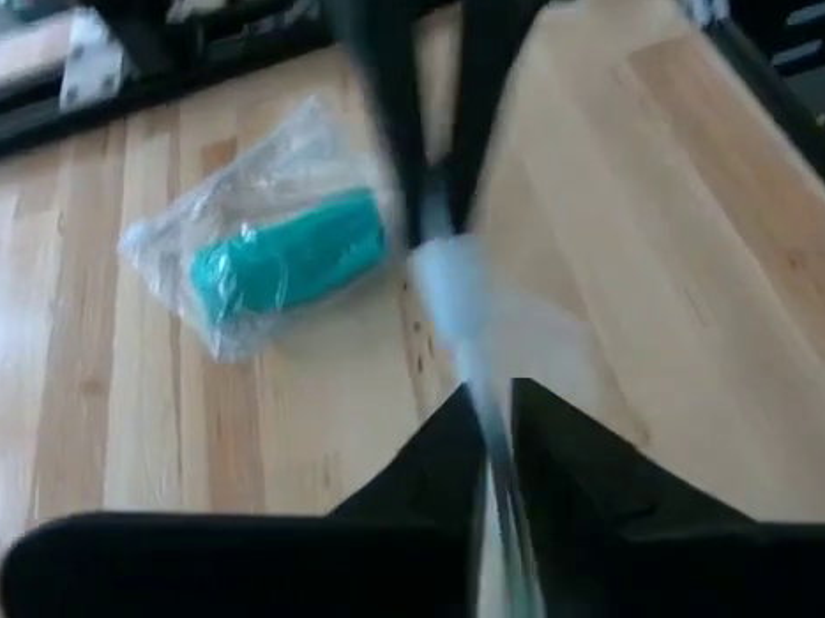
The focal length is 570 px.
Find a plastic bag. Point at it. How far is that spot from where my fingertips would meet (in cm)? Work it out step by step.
Where the fingertips would meet: pixel (491, 405), depth: about 11.0 cm
Plastic bag: pixel (267, 239), depth: about 29.4 cm
Forward = object depth - fingertip depth = 29.4 - 11.0 = 18.4 cm
Right of the fingertips: about -9.8 cm
Down from the fingertips: about -5.3 cm
Straight-line distance = sqrt(forward^2 + right^2 + down^2) = sqrt(18.4^2 + (-9.8)^2 + (-5.3)^2) = 21.5 cm
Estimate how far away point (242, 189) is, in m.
0.380
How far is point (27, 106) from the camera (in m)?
0.455
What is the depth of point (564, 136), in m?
0.350
